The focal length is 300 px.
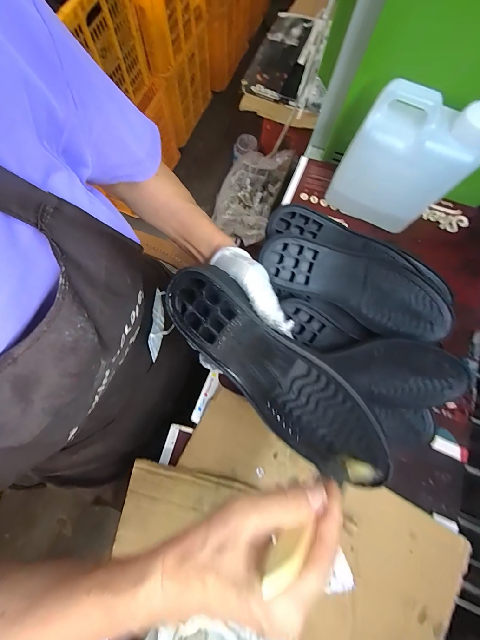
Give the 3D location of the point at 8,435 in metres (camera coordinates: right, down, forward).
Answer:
(-0.149, 0.072, 0.189)

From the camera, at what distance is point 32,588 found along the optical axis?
238 mm

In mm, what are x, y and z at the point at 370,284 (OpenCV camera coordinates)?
(160, -50, 381)

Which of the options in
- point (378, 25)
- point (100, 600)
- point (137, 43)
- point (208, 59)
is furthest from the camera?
point (208, 59)

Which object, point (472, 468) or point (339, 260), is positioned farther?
point (472, 468)

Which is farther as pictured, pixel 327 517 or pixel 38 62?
pixel 327 517

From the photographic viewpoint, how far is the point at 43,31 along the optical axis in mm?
147

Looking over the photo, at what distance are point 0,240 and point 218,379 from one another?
0.976 ft

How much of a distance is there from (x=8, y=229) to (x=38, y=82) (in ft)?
0.318

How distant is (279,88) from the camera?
1048 millimetres

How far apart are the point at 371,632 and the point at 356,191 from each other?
1.640 ft

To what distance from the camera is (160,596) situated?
210 mm

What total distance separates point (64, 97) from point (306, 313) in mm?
317

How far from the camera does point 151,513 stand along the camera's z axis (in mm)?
364

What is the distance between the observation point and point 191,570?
205 millimetres

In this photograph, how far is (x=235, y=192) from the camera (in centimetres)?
113.5

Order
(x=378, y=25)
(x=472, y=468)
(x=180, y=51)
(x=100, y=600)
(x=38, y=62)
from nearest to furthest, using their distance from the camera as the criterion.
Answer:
1. (x=38, y=62)
2. (x=100, y=600)
3. (x=378, y=25)
4. (x=472, y=468)
5. (x=180, y=51)

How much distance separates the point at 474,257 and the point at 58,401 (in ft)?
1.888

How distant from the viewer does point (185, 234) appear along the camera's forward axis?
1.051ft

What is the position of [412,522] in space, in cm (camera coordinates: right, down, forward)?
(18.8, 21.9, 38.2)

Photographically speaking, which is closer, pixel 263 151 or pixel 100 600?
pixel 100 600

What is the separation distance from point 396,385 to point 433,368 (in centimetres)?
4.9

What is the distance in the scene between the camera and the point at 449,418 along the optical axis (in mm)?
427
